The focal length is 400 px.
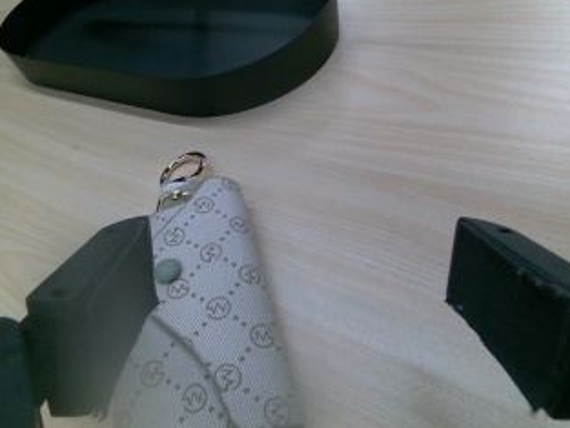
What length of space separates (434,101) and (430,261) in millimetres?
97

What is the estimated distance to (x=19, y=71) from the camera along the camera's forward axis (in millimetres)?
329

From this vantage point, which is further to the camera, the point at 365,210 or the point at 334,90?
the point at 334,90

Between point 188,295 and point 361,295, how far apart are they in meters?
0.068

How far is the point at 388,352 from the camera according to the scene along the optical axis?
146mm

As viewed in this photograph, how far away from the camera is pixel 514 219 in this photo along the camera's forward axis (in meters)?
0.168

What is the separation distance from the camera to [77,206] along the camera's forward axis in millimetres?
220

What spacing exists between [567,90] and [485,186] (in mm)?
75

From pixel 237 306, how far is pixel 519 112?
0.167 m

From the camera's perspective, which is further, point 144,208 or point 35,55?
point 35,55

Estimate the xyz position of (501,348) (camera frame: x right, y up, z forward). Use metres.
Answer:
(0.043, -0.027, 0.081)

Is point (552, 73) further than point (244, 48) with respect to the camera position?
No

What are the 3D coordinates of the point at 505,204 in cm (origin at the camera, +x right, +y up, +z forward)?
(9.3, 0.4, 17.2)

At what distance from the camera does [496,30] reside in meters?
0.238

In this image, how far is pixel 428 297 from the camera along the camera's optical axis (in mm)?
155

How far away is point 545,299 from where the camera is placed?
6.8 centimetres

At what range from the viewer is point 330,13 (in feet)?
0.786

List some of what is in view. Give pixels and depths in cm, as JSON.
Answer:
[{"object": "patterned key pouch", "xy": [212, 303], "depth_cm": 14.0}, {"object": "tray", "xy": [181, 84], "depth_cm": 22.5}]
